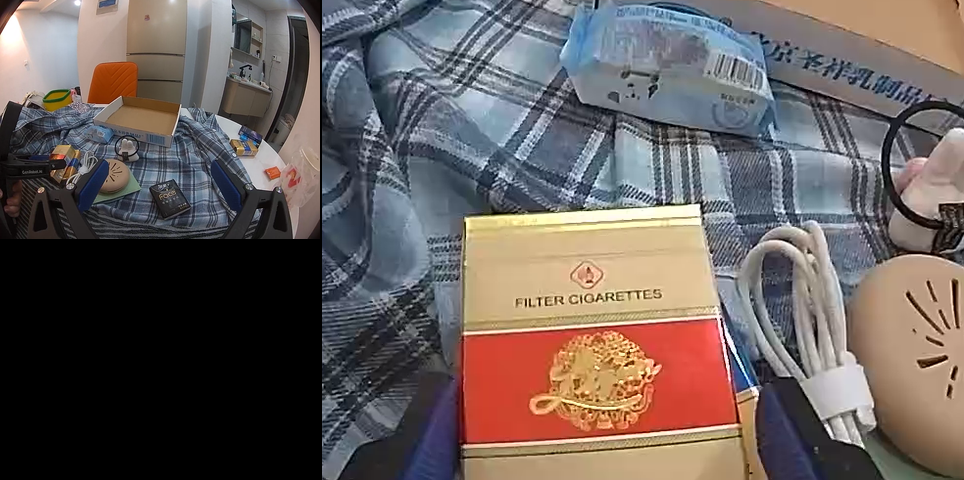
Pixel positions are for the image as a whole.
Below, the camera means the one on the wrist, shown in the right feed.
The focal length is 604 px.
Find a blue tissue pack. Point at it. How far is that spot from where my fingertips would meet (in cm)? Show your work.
Where the fingertips would meet: at (604, 387), depth ≈ 13.1 cm
Blue tissue pack: at (668, 63), depth ≈ 20.6 cm
Forward = object depth - fingertip depth = 20.6 - 13.1 = 7.5 cm
Right of the fingertips ≈ 2.2 cm
Down from the fingertips ≈ -9.4 cm
Total distance = √(forward² + right² + down²) = √(7.5² + 2.2² + (-9.4)²) = 12.2 cm
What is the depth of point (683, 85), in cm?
21.0
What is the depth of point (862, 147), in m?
0.243
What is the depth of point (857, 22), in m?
0.297
